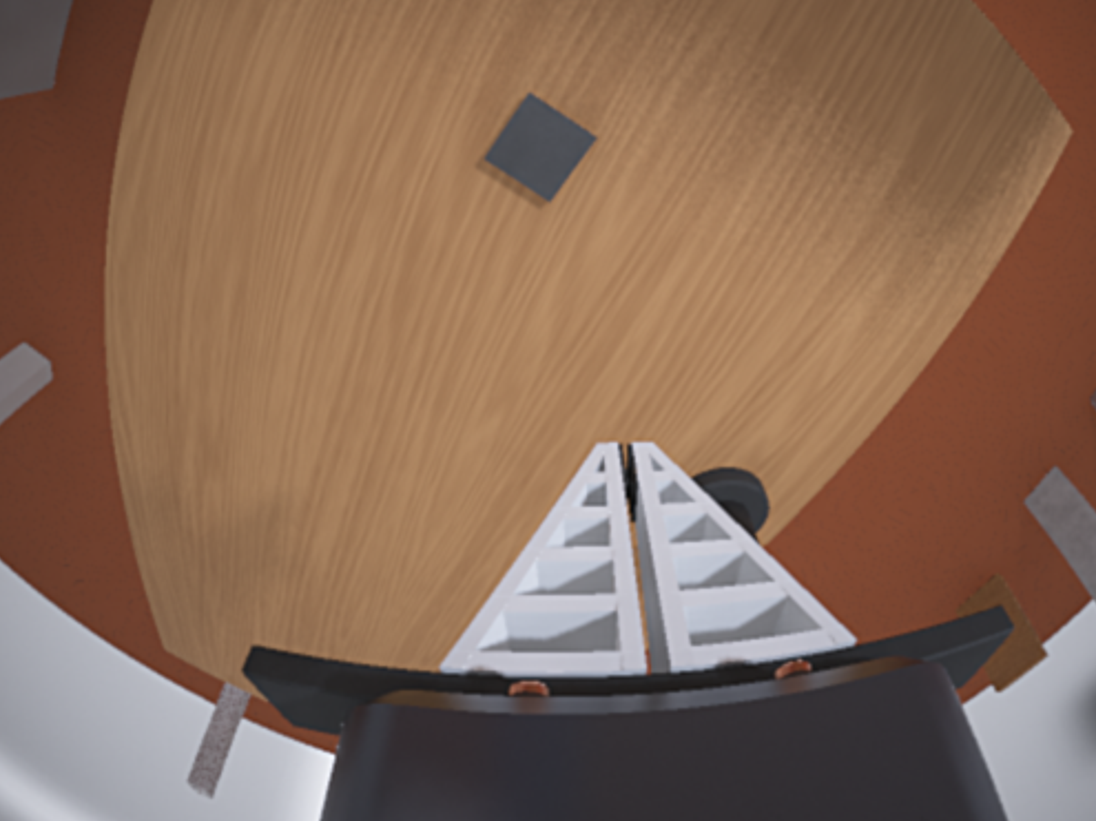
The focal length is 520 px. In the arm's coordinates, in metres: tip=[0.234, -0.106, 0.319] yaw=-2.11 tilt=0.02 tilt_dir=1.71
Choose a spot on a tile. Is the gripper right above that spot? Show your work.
Tile: pixel (541, 147)
Going straight down, the gripper lands at: (597, 224)
Error right in the picture ≈ -0.034 m
Error up in the picture ≈ 0.052 m
Picture right, in the arm's axes = (cos(yaw), sin(yaw)) = (cos(-2.11), sin(-2.11)) = (-0.513, -0.858)
Picture up, in the arm's axes = (-sin(yaw), cos(yaw)) = (0.858, -0.513)
Move = error right × picture right + error up × picture up = -0.034 × (-0.513, -0.858) + 0.052 × (0.858, -0.513) = (0.062, 0.002) m
Goal = tip + move = (0.234, -0.106) + (0.062, 0.002) = (0.296, -0.104) m
Length of the move = √(0.062² + 0.002²) = 0.062 m
Lined up (within 0.02 m)? 0.062 ≥ 0.02, so no
